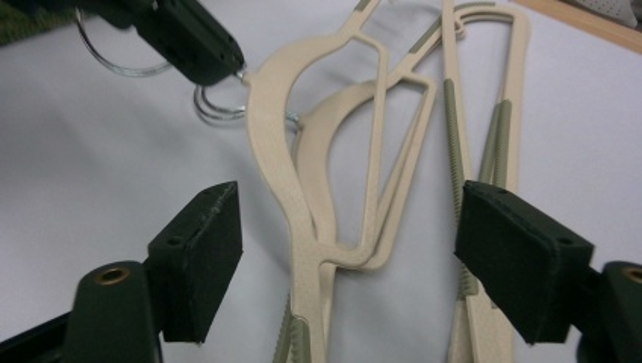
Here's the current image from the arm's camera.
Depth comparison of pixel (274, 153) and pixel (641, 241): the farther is pixel (641, 241).
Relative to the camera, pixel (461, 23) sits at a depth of 11.3 inches.
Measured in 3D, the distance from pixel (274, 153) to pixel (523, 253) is 4.0 inches.
